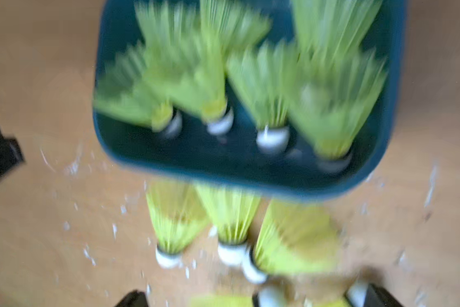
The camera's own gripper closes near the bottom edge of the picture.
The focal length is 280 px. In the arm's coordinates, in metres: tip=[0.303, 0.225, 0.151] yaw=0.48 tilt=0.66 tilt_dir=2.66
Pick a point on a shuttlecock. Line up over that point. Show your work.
Shuttlecock: at (179, 217)
Spot straight below the gripper: (317, 228)
Offset right in the picture ~ -0.105 m
Offset up in the picture ~ 0.005 m
Picture right, in the arm's axes = (cos(yaw), sin(yaw)) = (cos(0.48), sin(0.48)) = (0.887, 0.462)
Picture up, in the arm's axes = (-sin(yaw), cos(yaw)) = (-0.462, 0.887)
Move = offset right * picture right + offset up * picture up = -0.105 * (0.887, 0.462) + 0.005 * (-0.462, 0.887) = (-0.095, -0.044) m
Goal = tip + move = (0.303, 0.225) + (-0.095, -0.044) = (0.208, 0.181) m
Length of the move = sqrt((-0.095)**2 + (-0.044)**2) = 0.105 m
Already lined up (within 0.02 m)? 0.105 >= 0.02, so no
